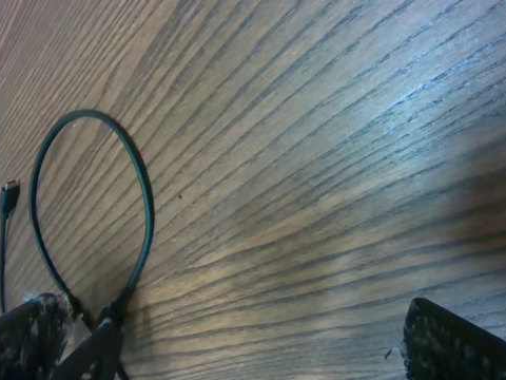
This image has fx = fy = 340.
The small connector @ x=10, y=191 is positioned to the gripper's left.
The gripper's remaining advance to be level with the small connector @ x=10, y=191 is 7.0 inches.
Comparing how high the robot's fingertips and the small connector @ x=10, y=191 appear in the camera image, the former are lower.
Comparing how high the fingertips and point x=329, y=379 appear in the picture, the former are higher.
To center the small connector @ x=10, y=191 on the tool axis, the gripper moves 7.5 inches to the left and 1.8 inches down.
